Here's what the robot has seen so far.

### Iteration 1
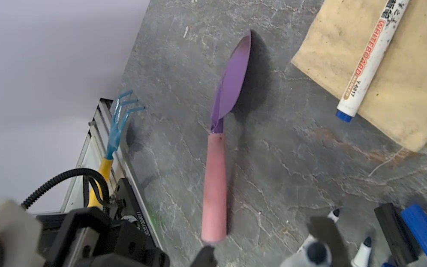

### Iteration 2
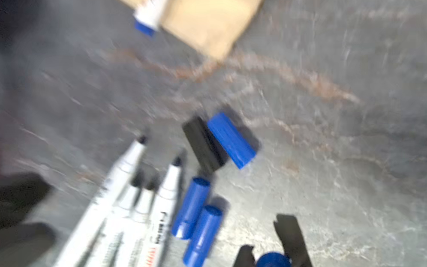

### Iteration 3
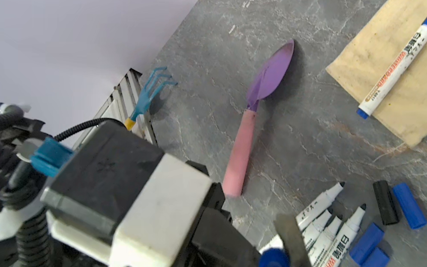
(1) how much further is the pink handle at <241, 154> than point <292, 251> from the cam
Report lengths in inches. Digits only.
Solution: 10.7
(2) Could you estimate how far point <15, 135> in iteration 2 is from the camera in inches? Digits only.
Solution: 10.0
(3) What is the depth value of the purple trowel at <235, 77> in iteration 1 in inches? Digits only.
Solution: 11.4
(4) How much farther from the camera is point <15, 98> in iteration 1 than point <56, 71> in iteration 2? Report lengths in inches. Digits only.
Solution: 14.9
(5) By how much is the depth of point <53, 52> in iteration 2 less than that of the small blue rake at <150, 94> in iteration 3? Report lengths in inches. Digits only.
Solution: 13.8
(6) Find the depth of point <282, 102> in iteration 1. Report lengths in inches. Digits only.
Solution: 10.6
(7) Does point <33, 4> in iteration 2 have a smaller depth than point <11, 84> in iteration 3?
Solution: Yep
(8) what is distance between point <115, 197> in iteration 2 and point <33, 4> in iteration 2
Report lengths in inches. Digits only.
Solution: 6.0
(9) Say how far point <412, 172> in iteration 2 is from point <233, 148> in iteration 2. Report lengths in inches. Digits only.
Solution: 4.1
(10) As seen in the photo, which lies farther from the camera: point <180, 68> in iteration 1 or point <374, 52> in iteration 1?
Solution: point <180, 68> in iteration 1
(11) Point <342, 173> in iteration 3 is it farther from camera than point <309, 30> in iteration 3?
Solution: Nope
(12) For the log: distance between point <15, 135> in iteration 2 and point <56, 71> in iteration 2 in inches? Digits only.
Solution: 2.3
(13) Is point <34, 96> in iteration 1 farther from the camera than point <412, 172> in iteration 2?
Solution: Yep
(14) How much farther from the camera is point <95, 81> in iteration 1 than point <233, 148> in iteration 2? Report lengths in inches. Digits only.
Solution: 18.5
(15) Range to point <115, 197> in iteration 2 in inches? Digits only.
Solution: 8.3
